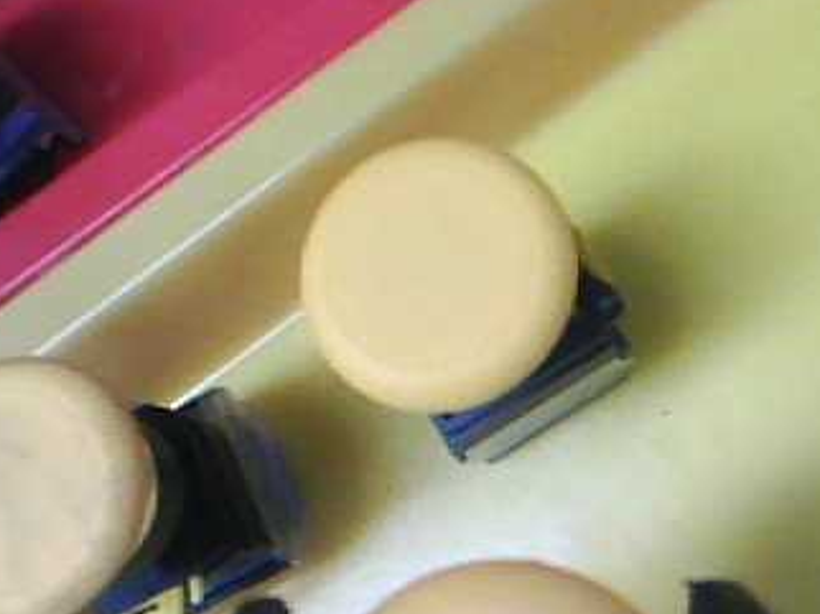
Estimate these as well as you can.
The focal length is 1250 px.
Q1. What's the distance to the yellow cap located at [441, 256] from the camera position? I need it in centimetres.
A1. The depth is 17.0 centimetres.

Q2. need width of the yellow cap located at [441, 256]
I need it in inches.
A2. 1.5 inches

